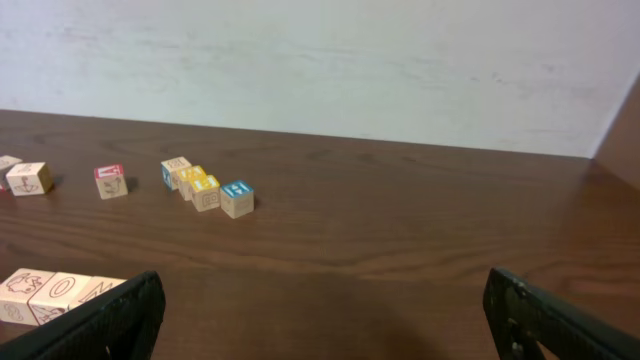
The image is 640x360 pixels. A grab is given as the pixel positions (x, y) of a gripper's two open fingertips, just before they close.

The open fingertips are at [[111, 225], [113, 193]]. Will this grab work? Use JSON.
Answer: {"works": false, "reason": "finger_hits_object"}

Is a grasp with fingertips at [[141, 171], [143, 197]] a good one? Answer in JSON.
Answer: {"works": false, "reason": "misses"}

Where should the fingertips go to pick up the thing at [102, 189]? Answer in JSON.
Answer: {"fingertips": [[85, 195], [140, 182]]}

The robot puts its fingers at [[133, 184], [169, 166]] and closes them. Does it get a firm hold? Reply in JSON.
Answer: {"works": false, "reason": "misses"}

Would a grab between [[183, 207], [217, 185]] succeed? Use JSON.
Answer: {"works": true}

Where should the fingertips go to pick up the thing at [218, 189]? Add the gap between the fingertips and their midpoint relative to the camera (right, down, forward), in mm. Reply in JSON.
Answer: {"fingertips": [[174, 208], [222, 183]], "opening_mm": 73, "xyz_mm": [-146, 20, 404]}

